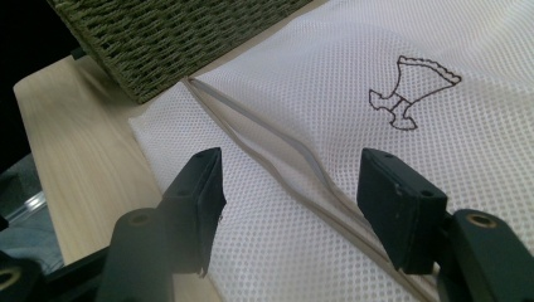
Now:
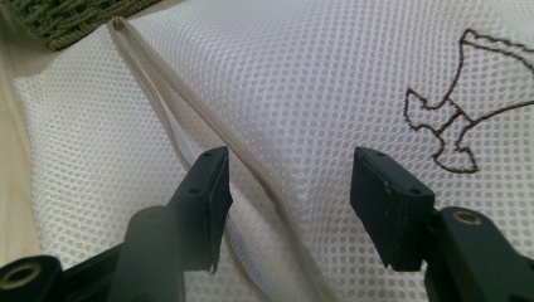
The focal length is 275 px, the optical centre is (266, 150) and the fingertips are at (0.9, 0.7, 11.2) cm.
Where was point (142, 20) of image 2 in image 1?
[203, 76]
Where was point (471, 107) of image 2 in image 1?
[408, 95]
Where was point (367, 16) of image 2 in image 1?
[340, 55]
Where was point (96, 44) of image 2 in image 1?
[177, 92]
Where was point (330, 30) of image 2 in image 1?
[321, 64]
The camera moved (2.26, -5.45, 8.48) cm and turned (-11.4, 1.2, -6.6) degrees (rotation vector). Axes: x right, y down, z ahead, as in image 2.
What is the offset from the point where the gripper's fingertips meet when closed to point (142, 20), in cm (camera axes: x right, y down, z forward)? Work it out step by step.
Same point in image 1: (203, 76)
Lens distortion: small
Corrected for the turn = (203, 76) rotated by (11.4, -1.2, 6.6) degrees = (205, 5)
Shift in x = 205 − 142 = 63 px
Pixels from centre = 205 − 266 = -61 px
Depth = (focal length × move right − pixels from centre × move ahead) ÷ shift = (275 × 2.26 − (-61) × 8.48) ÷ 63 = (621.5 − (-517.28)) ÷ 63 = 1138.78 ÷ 63 = 18.1 cm
Right of the camera = (x − centre x) × depth ÷ focal length = (142 − 266) × 18.1 ÷ 275 = -8.2 cm
Down from the camera = (y − centre y) × depth ÷ focal length = (20 − 150) × 18.1 ÷ 275 = -8.6 cm
Offset = (right, down, depth) − fingertips = (-8.2, -8.6, 18.1) − (0.9, 0.7, 11.2) = (-9.1, -9.3, 6.9) cm
Between the fingers? no
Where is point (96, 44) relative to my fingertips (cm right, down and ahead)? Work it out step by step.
Same point in image 1: (177, 92)
Lens distortion: small
Corrected for the turn = (177, 92) rotated by (11.4, -1.2, 6.6) degrees = (175, 20)
Shift in x = 175 − 96 = 79 px
Pixels from centre = 175 − 266 = -91 px
Depth = (focal length × move right − pixels from centre × move ahead) ÷ shift = (275 × 2.26 − (-91) × 8.48) ÷ 79 = (621.5 − (-771.68)) ÷ 79 = 1393.18 ÷ 79 = 17.6 cm
Right of the camera ≈ -11.0 cm
Down from the camera ≈ -6.9 cm
Offset = (right, down, depth) − fingertips = (-11.0, -6.9, 17.6) − (0.9, 0.7, 11.2) = (-11.9, -7.6, 6.4) cm
Between the fingers? no
